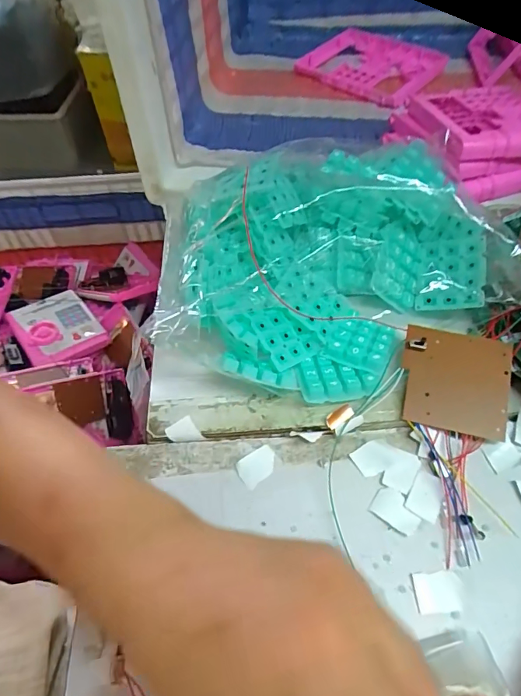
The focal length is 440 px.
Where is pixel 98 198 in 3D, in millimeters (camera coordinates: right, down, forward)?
(-357, -329, 962)

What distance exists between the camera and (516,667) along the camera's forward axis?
23.6 cm

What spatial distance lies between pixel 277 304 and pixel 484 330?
0.163m

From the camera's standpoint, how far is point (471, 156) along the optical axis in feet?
1.286

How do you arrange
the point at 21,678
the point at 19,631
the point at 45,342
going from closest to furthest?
the point at 21,678 < the point at 19,631 < the point at 45,342

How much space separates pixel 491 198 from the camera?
423 mm

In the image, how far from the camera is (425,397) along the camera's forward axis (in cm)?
31.0

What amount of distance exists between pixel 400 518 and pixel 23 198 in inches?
38.69

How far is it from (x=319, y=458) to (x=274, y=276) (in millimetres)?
145

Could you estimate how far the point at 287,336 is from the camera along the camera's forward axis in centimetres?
32.9

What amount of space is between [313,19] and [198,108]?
30.5 cm

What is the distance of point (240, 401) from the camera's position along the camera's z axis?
1.062 ft

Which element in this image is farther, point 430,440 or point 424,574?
point 430,440

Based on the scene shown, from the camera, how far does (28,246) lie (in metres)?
1.063

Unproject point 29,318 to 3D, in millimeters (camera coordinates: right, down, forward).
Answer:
(-423, -55, 802)

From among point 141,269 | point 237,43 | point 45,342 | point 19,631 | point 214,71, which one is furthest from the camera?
point 141,269

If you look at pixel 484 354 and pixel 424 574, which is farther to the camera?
pixel 484 354

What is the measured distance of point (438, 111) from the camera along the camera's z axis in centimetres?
47.1

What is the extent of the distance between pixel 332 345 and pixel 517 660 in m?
0.212

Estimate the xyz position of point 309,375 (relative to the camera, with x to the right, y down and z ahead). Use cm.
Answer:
(3.6, 2.0, 32.1)

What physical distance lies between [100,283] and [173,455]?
69.4 cm

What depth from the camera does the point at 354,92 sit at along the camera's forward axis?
23.06 inches

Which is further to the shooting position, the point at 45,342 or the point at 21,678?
the point at 45,342
